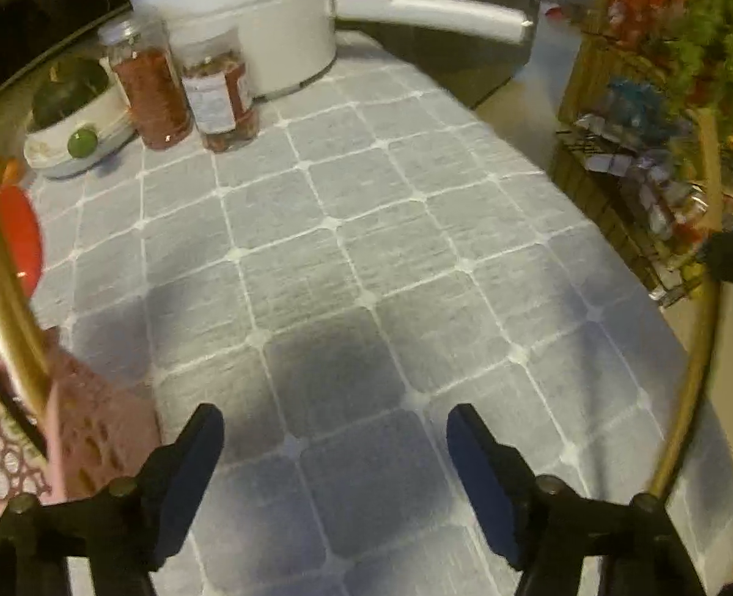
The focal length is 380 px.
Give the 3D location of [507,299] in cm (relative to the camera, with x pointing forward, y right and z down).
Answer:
(23.7, 9.3, 0.0)

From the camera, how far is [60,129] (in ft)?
0.818

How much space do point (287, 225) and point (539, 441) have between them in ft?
0.728

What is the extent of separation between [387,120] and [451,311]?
207 mm

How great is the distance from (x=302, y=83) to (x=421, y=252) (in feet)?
0.862

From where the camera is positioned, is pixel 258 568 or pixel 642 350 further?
pixel 642 350

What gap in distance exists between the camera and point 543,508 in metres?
0.067

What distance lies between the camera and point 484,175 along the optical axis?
296mm

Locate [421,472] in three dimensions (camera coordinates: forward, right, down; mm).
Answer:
(183, 31, 92)

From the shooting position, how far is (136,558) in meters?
0.048

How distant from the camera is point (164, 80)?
269 millimetres

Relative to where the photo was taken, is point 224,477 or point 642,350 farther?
point 642,350

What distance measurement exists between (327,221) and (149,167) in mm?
199

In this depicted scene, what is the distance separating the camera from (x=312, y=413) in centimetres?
19.9

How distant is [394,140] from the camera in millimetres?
317

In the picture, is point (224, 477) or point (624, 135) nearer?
point (224, 477)

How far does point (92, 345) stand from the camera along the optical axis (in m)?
0.214

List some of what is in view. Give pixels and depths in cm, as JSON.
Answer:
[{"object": "pink utensil basket", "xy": [25, 450], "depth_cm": 11.9}, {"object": "grey checked tablecloth", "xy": [350, 271], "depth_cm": 24.8}, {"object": "red utensil", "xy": [21, 235], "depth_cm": 9.2}]
